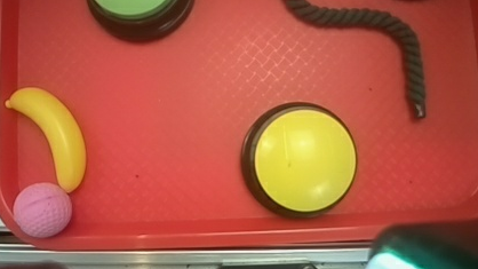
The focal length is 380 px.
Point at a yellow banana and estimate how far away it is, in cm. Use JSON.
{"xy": [55, 134], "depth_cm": 28.4}
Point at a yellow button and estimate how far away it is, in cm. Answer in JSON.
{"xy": [302, 160], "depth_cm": 26.2}
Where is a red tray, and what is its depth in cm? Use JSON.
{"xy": [226, 214], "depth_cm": 29.4}
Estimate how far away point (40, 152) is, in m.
0.298
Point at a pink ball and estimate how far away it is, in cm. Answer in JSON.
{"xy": [44, 210], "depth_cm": 27.1}
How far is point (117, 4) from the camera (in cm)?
27.4
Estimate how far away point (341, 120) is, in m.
0.279
